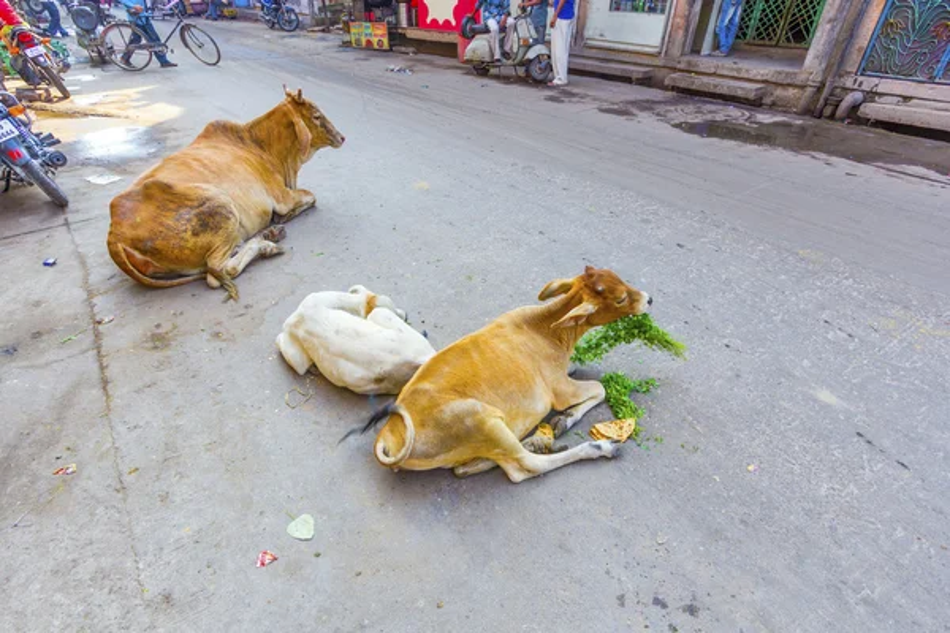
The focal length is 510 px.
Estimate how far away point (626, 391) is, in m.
2.989
